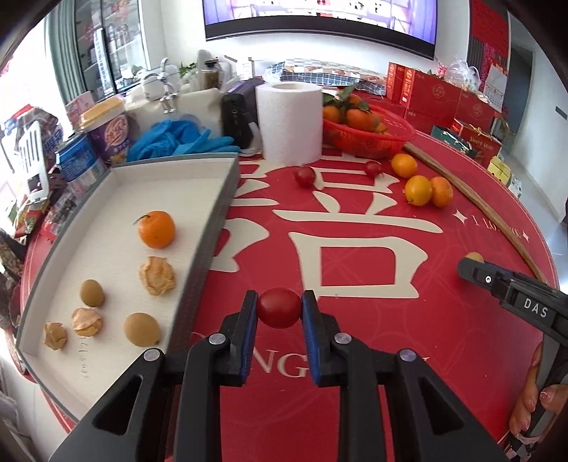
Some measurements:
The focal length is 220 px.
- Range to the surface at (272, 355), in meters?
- 0.132 meters.
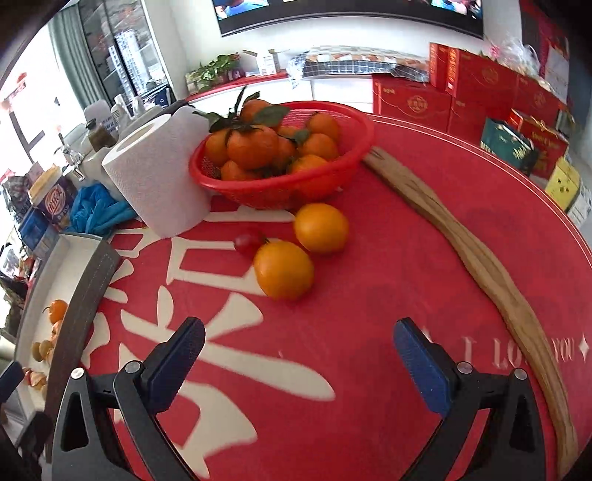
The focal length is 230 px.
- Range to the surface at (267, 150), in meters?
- 0.160 meters.
